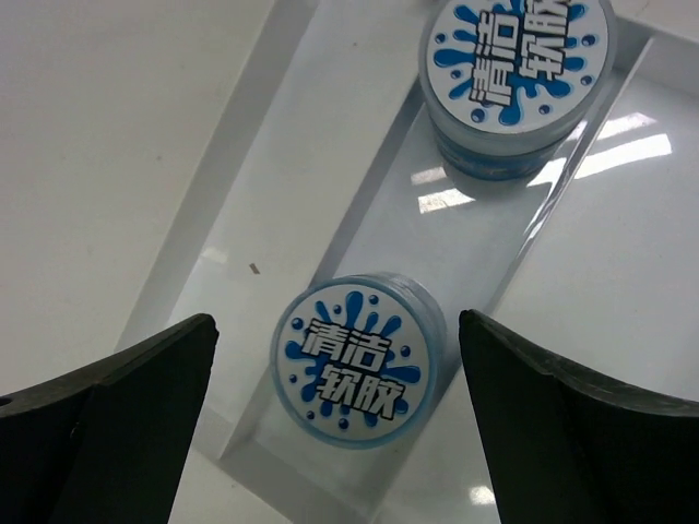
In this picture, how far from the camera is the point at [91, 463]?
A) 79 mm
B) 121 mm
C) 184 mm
A
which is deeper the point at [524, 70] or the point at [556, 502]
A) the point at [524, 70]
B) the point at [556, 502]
A
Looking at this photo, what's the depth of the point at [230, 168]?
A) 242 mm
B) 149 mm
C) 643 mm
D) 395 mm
A
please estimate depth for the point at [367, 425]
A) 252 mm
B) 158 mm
B
